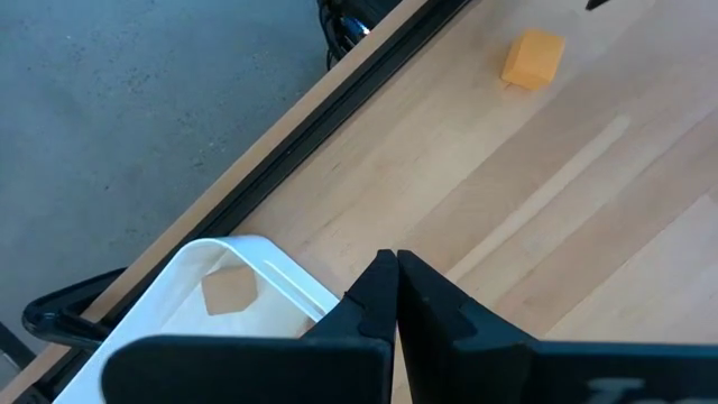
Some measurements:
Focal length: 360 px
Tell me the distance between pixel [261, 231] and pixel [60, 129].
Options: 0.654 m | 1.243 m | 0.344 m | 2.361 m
1.243 m
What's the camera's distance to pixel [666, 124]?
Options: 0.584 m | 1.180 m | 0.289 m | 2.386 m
0.289 m
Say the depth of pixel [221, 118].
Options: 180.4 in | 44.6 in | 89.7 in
44.6 in
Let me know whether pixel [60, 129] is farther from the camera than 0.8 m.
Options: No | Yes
Yes
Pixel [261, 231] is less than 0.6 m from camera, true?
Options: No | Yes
Yes
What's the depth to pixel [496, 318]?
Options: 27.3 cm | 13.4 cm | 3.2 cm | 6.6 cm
6.6 cm
